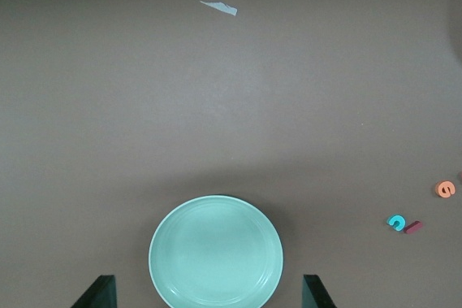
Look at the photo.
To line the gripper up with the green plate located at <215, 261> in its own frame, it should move 0.5 inches left and 4.6 inches down.
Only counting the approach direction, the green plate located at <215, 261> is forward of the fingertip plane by 12.2 inches.
